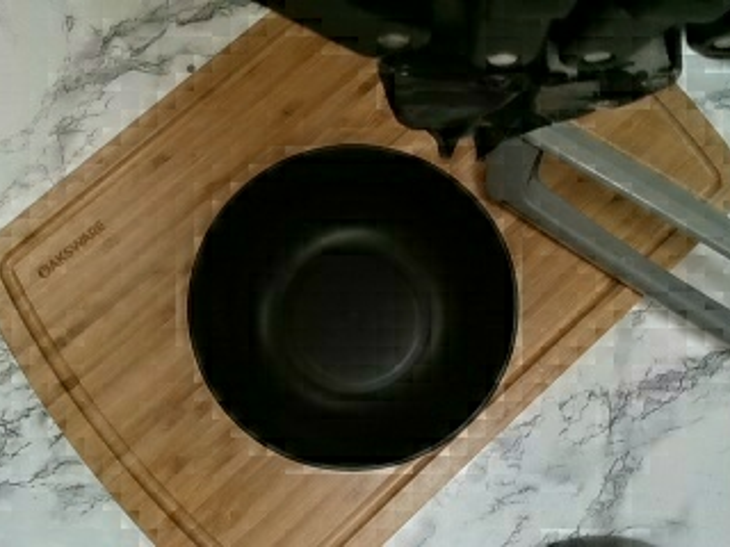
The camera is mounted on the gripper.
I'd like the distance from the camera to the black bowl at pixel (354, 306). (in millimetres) 419 mm
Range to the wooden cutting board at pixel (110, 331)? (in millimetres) 420 mm
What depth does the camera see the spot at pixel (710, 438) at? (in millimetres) 427 mm
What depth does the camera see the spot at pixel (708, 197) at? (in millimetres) 445 mm
